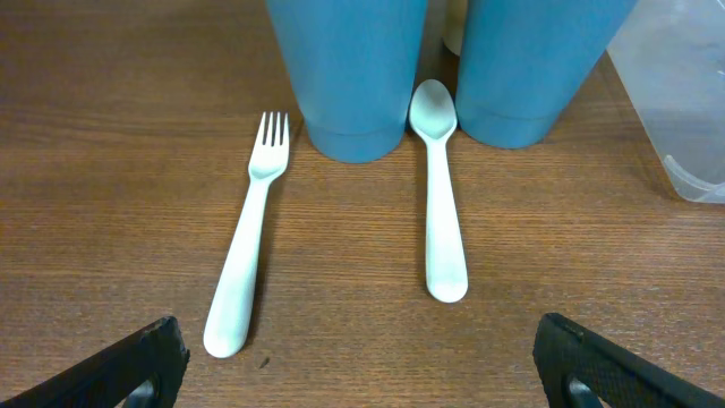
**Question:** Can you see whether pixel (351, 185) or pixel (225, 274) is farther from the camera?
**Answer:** pixel (351, 185)

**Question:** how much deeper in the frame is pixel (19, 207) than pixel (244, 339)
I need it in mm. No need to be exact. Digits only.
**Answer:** 54

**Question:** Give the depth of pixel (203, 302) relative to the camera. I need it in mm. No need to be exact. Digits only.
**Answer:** 204

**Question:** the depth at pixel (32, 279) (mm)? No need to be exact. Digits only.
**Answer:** 214

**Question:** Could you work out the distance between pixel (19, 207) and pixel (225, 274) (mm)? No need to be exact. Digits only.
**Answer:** 162

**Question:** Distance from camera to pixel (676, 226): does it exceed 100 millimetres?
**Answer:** Yes.

